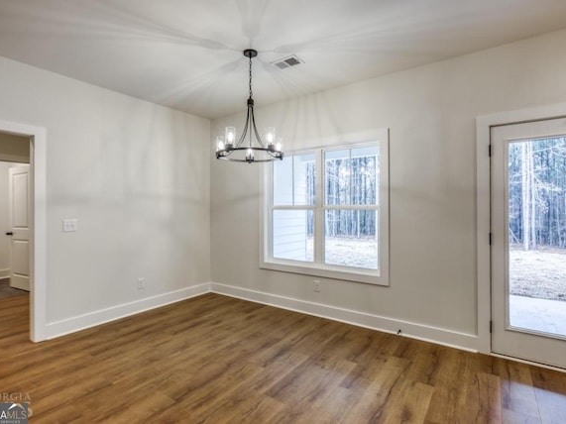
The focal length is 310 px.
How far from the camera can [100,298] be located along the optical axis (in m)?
3.64

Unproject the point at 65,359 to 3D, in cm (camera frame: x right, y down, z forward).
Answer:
(-195, 132, 273)

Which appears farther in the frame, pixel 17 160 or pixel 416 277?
pixel 17 160

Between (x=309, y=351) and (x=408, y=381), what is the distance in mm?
898

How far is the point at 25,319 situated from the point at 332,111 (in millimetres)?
4568

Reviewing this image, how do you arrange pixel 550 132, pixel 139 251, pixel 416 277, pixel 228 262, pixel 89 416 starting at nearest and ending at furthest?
pixel 89 416
pixel 550 132
pixel 416 277
pixel 139 251
pixel 228 262

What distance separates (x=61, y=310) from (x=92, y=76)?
8.44 feet

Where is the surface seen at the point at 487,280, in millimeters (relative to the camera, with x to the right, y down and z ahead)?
(1877, 633, 2823)

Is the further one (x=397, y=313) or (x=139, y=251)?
(x=139, y=251)

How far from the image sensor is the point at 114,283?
3.77 m

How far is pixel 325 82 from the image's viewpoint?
11.7 ft

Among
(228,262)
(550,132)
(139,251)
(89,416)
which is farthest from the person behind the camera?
(228,262)

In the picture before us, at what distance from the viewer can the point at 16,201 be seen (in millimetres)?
5455

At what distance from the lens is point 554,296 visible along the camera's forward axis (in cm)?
259

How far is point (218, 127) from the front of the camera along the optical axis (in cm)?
488

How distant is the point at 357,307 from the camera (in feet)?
11.7

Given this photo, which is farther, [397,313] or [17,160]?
[17,160]

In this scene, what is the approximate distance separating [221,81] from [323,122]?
131 cm

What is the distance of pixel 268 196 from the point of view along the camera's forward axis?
4.41 m

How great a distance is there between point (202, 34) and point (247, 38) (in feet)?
1.23

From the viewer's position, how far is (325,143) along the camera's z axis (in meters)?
3.80

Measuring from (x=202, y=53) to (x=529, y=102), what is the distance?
295 centimetres

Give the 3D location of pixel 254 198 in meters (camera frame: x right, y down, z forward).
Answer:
(-0.42, -0.20, 4.47)
